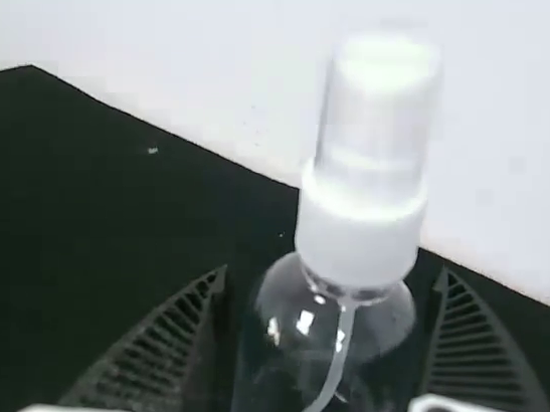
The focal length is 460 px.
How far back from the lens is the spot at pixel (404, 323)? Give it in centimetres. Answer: Roughly 10.7 cm from the viewpoint.
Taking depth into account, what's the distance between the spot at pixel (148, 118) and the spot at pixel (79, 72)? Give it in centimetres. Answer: Approximately 8.0 cm.
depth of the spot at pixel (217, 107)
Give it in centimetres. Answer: 33.1 cm.
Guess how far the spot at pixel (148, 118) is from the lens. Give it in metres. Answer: It's roughly 0.374 m from the lens.
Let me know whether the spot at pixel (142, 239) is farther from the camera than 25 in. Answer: nope
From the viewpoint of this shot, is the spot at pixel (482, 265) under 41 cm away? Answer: yep
